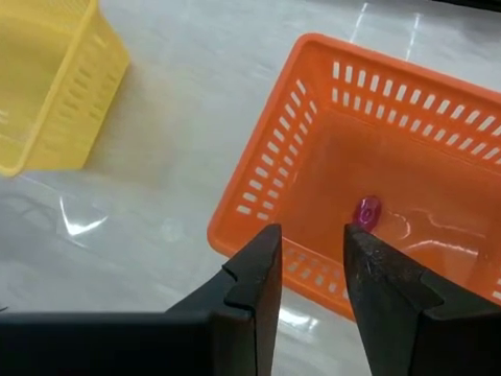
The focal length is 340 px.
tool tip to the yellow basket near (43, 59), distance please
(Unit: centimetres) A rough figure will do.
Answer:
27 cm
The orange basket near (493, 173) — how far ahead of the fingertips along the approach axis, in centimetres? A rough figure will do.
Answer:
9 cm
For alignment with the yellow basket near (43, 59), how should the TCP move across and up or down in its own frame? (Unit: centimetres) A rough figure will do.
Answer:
Left by 19 cm, then up by 6 cm
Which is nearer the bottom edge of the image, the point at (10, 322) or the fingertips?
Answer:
The point at (10, 322)
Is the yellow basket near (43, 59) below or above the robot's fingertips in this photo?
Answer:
Above
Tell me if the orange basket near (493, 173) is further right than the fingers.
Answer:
Yes
